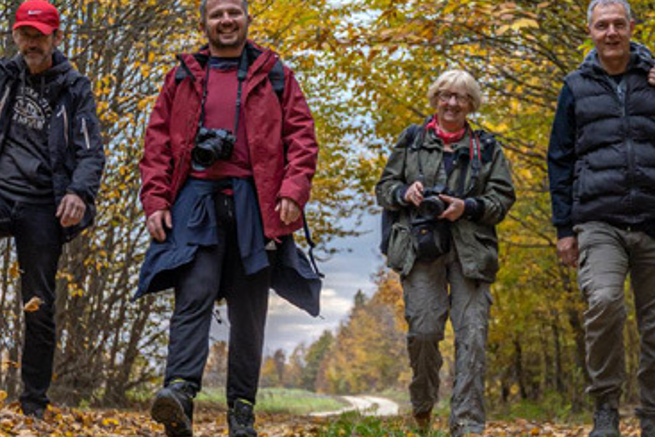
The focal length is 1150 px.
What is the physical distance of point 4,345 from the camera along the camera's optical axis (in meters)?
13.0

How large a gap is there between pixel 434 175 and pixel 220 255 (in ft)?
5.27

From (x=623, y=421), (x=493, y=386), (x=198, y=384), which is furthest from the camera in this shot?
(x=493, y=386)

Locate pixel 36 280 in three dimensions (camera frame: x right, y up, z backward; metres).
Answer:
(-1.62, -0.34, -6.57)

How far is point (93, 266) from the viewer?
14.6m

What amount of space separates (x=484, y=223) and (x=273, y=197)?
146 centimetres

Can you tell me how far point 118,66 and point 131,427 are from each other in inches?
278

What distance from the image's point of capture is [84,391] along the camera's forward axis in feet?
50.9

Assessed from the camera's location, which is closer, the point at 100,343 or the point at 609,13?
the point at 609,13

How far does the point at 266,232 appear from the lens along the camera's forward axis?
5731 millimetres

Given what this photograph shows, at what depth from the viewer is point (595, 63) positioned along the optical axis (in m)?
6.50

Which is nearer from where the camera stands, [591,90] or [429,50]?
[591,90]

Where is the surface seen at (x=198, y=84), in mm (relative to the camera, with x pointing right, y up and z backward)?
(-652, 683, -5872)

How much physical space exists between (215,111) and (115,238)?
9.93m

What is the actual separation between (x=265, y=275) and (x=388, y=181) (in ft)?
4.20

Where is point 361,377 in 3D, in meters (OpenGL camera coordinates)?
(2.31, -10.53, -78.22)

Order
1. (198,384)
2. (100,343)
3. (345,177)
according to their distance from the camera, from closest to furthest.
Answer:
(198,384), (100,343), (345,177)

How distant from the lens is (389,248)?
22.0ft

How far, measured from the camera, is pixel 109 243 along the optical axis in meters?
14.9

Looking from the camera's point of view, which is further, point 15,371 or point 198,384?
point 15,371

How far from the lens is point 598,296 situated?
6.25 metres

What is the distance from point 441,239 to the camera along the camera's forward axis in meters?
6.60

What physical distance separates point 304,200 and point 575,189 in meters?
1.71
